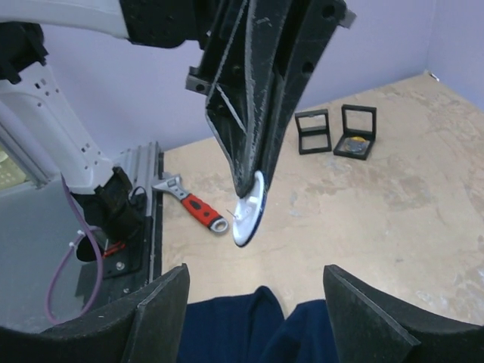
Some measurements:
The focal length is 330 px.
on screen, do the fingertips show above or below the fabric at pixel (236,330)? Above
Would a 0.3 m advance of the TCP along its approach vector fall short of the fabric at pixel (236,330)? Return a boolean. False
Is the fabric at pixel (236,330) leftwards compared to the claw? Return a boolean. True
